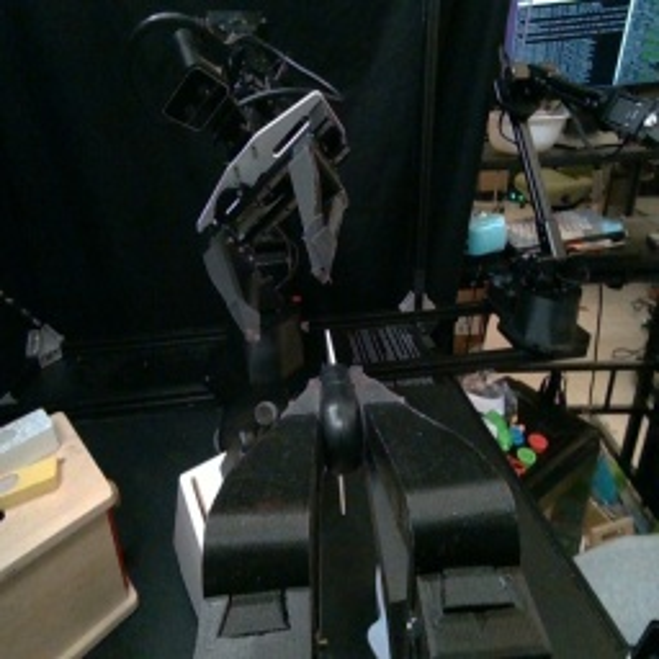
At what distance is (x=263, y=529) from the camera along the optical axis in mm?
71

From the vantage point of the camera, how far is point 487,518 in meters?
0.071

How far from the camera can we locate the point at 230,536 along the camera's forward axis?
2.80 inches
